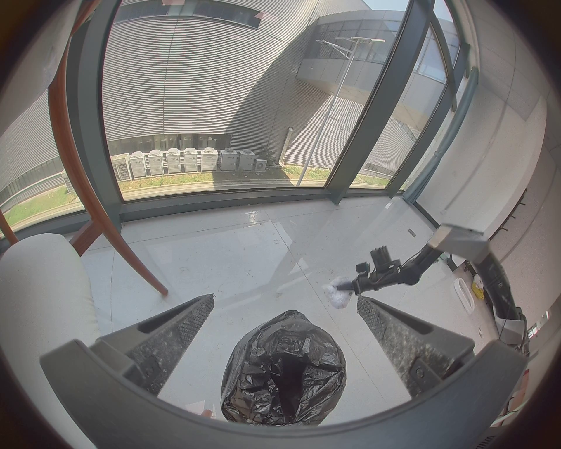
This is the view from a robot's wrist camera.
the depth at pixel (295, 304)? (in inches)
22.4 inches.
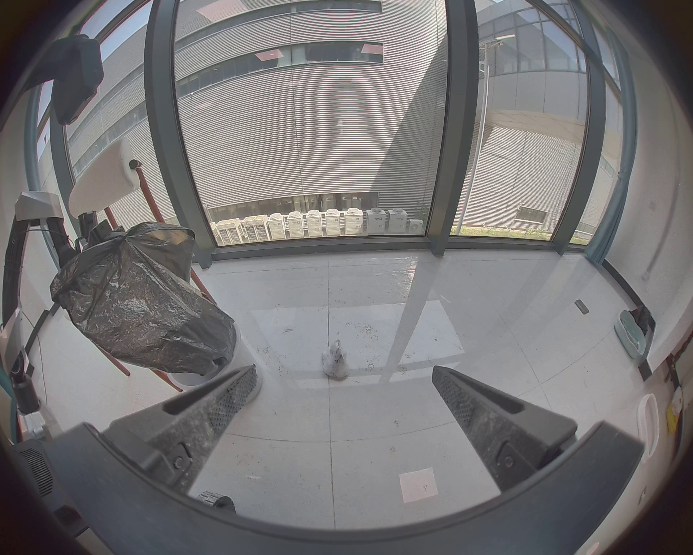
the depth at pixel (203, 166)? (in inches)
31.7 inches.
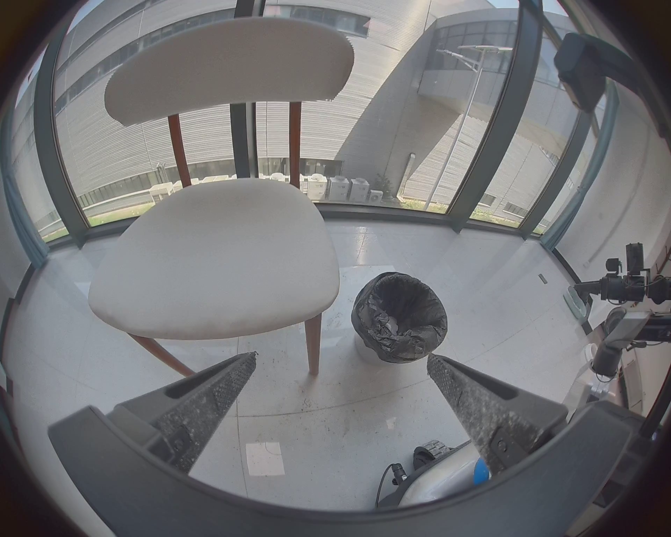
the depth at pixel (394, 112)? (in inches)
29.7 inches.
